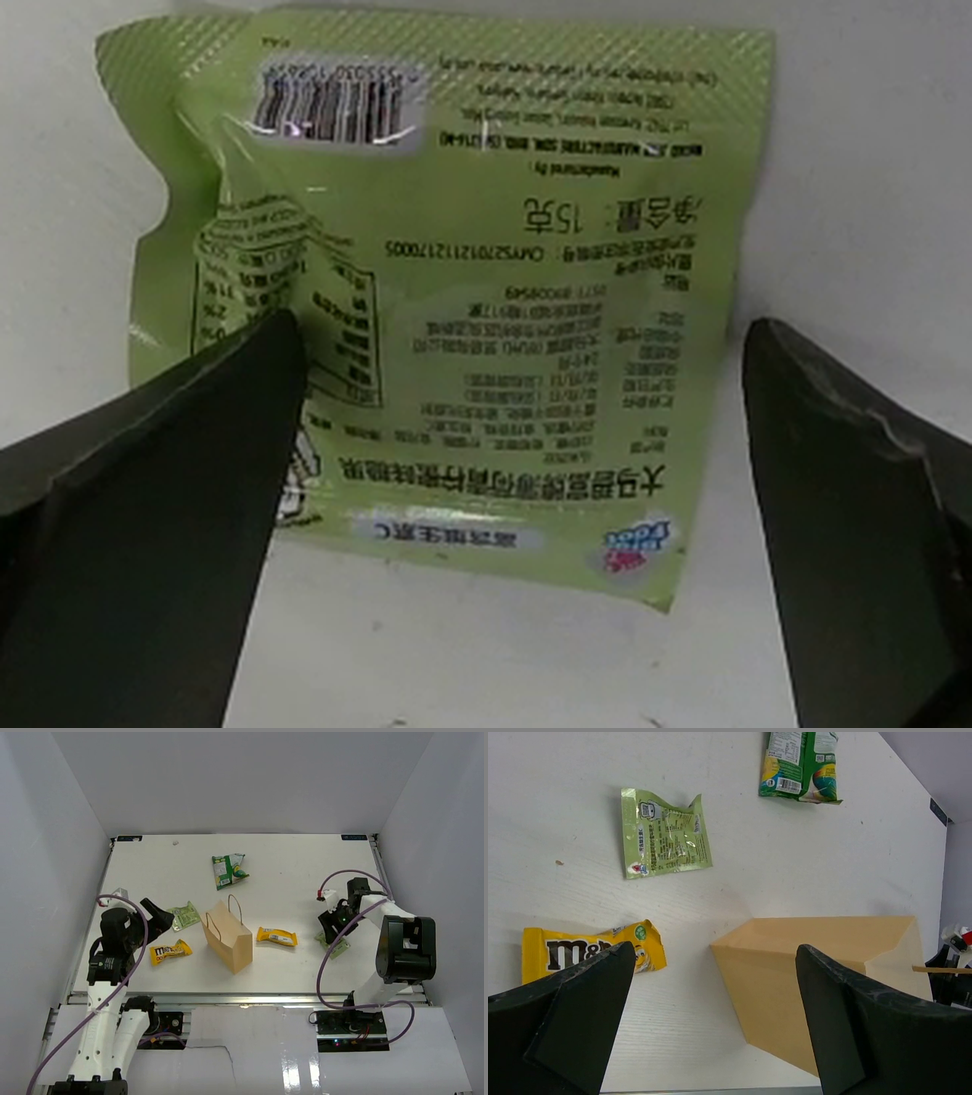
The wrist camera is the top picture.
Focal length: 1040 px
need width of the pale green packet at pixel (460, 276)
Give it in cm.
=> About 8.4 cm
